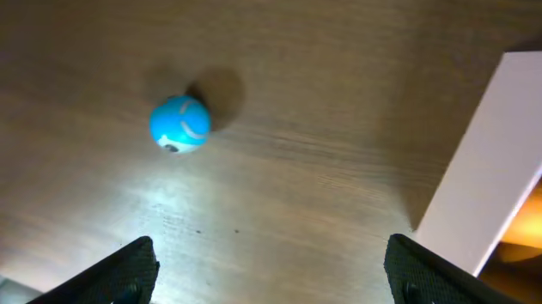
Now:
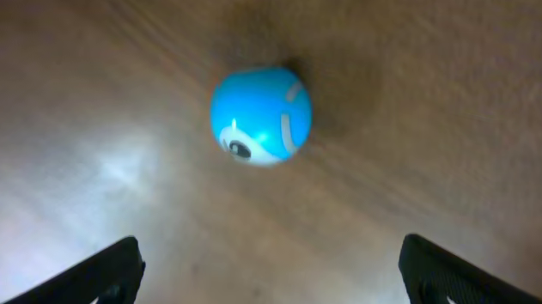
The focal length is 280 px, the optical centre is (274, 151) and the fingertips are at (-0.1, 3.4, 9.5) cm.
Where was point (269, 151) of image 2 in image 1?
[186, 143]
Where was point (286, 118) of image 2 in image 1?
[184, 123]
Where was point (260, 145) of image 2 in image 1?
[180, 142]
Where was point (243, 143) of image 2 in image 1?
[172, 144]
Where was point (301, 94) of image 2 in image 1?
[191, 106]
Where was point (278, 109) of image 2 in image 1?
[179, 120]
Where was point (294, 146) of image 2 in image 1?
[200, 135]
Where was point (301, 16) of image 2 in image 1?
[185, 59]
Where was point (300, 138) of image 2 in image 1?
[203, 129]
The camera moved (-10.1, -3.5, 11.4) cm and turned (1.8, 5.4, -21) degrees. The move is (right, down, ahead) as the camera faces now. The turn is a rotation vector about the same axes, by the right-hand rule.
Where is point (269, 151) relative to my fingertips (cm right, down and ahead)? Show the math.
In image 1: (186, 143)
Lens distortion: small
Corrected for the turn = (186, 143) rotated by (-1.8, -5.4, 21) degrees = (164, 115)
Parallax in x = 164 - 269 = -105 px
Pixels from centre = 164 - 274 = -110 px
Depth = (focal length * move right - pixels from centre * move ahead) / parallax = (280 * (-10.1) - (-110) * 11.4) / (-105) = (-2828 - (-1254)) / (-105) = -1574 / (-105) = 15.0 cm
Right of the camera = (x - centre x) * depth / focal length = (269 - 274) * 15.0 / 280 = -0.3 cm
Down from the camera = (y - centre y) * depth / focal length = (151 - 151) * 15.0 / 280 = 0.0 cm
From the fingertips = (right, down, depth) - fingertips = (-0.3, 0.0, 15.0) - (-0.1, 3.4, 9.5) = (-0.2, -3.4, 5.5) cm
If I closed now, would that point be between the fingertips? no
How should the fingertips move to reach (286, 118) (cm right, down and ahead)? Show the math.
In image 1: (184, 123)
Lens distortion: small
Corrected for the turn = (184, 123) rotated by (-1.8, -5.4, 21) degrees = (170, 95)
Parallax in x = 170 - 286 = -116 px
Pixels from centre = 170 - 274 = -104 px
Depth = (focal length * move right - pixels from centre * move ahead) / parallax = (280 * (-10.1) - (-104) * 11.4) / (-116) = (-2828 - (-1185.6)) / (-116) = -1642.4 / (-116) = 14.2 cm
Right of the camera = (x - centre x) * depth / focal length = (286 - 274) * 14.2 / 280 = 0.6 cm
Down from the camera = (y - centre y) * depth / focal length = (118 - 151) * 14.2 / 280 = -1.7 cm
From the fingertips = (right, down, depth) - fingertips = (0.6, -1.7, 14.2) - (-0.1, 3.4, 9.5) = (0.7, -5.1, 4.7) cm
If I closed now, would that point be between the fingertips? no
